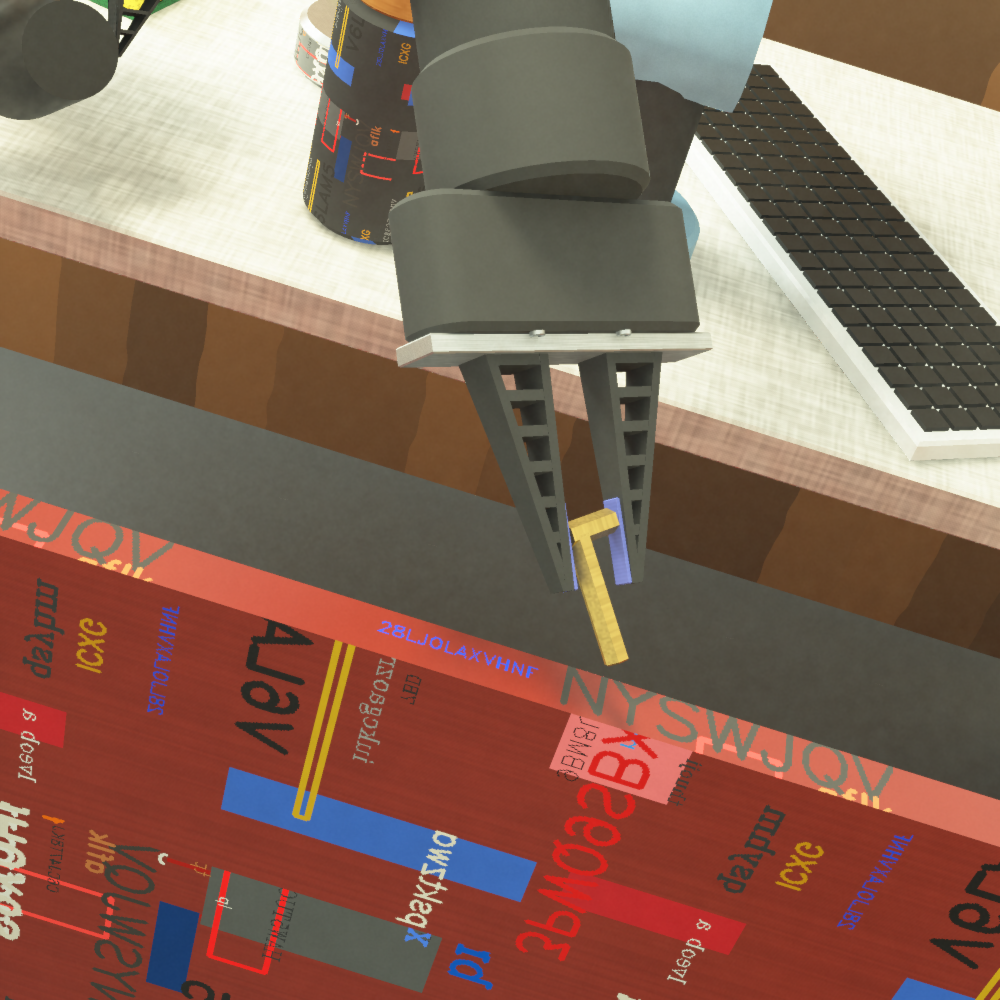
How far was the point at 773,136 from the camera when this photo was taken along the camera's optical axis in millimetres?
1111

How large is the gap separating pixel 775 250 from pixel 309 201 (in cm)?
28.9

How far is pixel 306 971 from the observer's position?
0.617m

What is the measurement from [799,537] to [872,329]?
827 millimetres

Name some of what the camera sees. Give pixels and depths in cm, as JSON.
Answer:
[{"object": "keyboard", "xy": [855, 270], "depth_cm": 99.9}, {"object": "hex key", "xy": [595, 582], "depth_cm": 49.4}]

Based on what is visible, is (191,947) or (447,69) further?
(191,947)

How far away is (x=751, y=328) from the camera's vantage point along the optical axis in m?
0.948

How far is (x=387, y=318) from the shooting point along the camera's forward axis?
0.873m

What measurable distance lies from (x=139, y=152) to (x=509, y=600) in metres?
0.842

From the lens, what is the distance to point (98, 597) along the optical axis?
514mm

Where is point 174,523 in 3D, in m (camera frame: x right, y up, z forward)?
(-0.333, -0.024, 1.654)

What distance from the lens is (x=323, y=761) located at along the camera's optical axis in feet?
1.777

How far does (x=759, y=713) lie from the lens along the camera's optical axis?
1.649 metres

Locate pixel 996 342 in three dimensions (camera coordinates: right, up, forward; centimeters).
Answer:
(29.8, 9.4, 97.1)

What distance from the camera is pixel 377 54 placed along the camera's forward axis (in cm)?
84.0

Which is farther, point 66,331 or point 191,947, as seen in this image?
point 66,331

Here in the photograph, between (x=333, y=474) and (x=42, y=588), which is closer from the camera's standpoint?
(x=42, y=588)

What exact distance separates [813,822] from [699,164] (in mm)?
641
